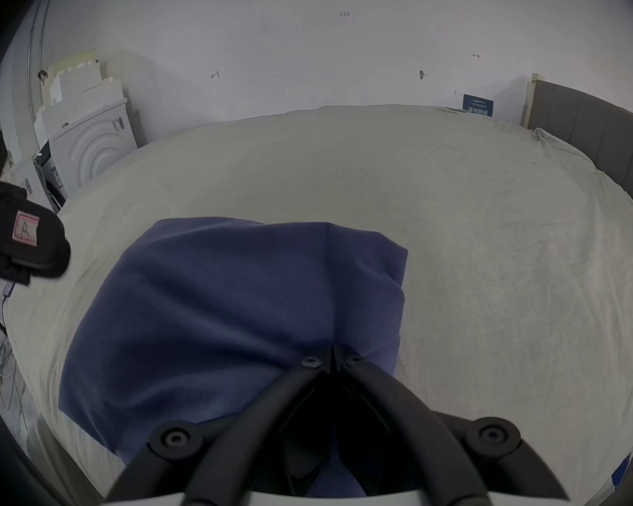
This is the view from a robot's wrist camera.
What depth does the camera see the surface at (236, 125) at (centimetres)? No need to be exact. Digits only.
72
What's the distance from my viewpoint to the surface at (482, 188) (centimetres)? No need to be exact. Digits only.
24
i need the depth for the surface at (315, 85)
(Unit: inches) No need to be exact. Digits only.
32
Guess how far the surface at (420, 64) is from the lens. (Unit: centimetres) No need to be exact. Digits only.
67
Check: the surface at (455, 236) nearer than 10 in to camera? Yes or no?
Yes
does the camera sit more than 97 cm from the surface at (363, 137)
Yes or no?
No
